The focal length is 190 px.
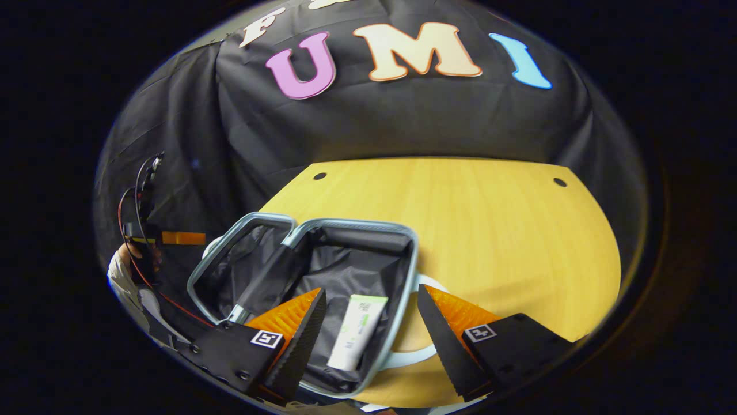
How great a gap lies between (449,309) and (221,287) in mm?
489

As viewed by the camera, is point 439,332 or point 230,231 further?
point 230,231

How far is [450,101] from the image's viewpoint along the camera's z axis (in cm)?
43.7

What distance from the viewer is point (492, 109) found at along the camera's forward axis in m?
0.41

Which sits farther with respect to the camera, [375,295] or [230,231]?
[230,231]

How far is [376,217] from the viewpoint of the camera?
1.447 ft

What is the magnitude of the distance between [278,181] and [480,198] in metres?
0.82

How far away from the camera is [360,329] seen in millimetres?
212

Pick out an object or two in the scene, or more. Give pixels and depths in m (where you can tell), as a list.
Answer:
- open suitcase (412, 253): 0.260 m
- white handle (424, 354)
- bench (473, 230): 0.346 m
- white-and-green tube (357, 331): 0.209 m
- pale sleeve (120, 279)

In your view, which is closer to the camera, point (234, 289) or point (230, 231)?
point (234, 289)

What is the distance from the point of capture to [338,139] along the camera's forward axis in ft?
2.01

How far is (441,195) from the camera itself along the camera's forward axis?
0.46 metres

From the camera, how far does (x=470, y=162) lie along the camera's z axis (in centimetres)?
56.5

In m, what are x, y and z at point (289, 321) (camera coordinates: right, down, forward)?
(-0.048, 0.074, 0.086)

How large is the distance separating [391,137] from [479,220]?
416mm

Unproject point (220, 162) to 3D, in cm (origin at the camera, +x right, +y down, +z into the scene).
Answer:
(-64.1, -24.6, 58.1)

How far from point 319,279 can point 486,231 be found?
0.36 meters

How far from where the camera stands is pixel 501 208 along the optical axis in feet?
1.22
